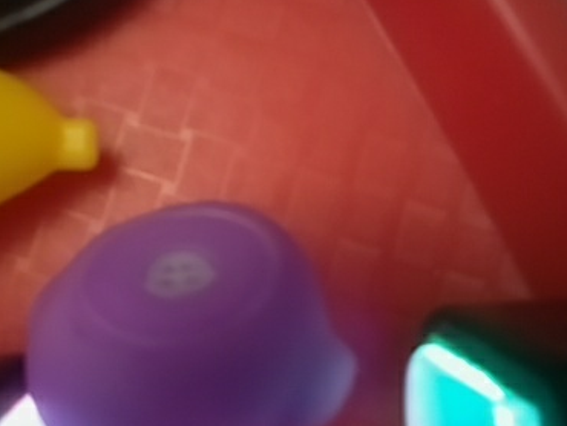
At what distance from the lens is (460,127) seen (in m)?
0.075

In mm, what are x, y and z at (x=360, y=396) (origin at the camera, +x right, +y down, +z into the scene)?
(11, 26, 72)

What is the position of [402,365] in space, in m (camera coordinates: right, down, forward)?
(0.017, 0.022, 0.074)

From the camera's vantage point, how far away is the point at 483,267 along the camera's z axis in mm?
77

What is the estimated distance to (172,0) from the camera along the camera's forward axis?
76 mm

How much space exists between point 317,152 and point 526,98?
0.093ft

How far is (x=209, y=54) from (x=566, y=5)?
4.8 cm

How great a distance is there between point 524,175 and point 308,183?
0.029m

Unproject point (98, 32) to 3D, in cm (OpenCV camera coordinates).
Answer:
(-2.8, -2.7, 7.4)

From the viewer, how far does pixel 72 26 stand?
0.073m

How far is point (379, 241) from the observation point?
0.246ft

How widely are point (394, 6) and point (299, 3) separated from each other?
0.014m

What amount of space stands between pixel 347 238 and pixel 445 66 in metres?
0.028

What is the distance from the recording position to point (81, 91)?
0.237 ft

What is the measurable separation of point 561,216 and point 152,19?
0.065m

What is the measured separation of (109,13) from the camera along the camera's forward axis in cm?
7.4

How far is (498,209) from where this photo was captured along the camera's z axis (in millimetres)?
76

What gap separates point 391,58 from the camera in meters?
0.079
